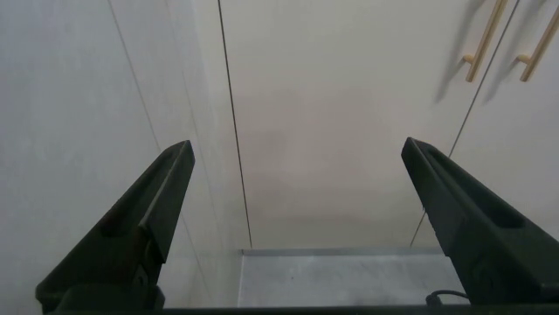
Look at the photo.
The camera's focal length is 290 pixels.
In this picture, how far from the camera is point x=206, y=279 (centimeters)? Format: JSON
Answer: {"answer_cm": 42.2}
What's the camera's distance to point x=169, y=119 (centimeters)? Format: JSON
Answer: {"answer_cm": 28.1}
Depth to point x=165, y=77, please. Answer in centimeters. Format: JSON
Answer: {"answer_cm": 27.1}
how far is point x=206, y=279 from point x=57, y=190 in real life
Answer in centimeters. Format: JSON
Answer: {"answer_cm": 32.1}
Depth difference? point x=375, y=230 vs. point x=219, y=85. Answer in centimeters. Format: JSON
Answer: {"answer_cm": 24.4}
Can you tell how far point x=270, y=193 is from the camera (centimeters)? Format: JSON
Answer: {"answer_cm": 58.9}
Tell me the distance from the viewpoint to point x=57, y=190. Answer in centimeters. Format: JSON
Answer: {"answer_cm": 14.5}
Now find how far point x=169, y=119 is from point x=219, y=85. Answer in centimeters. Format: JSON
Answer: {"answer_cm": 16.9}
